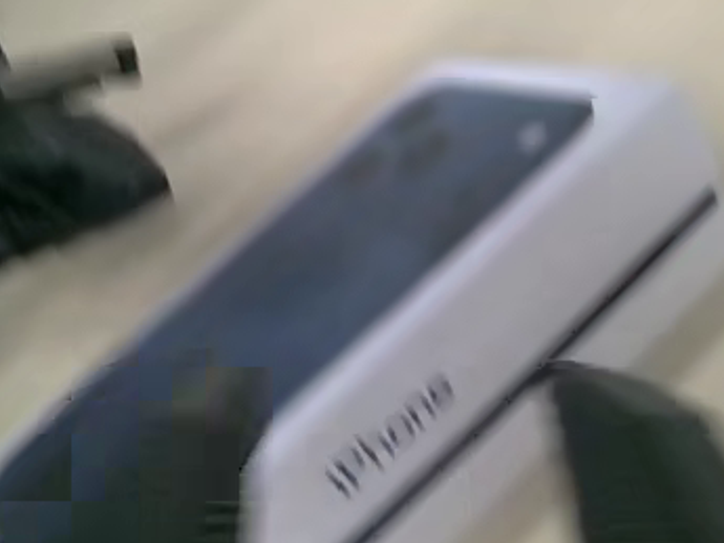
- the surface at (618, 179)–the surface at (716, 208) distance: 1.1 inches.
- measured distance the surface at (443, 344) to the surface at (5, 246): 5.2 inches.
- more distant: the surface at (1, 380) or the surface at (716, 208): The surface at (1, 380).
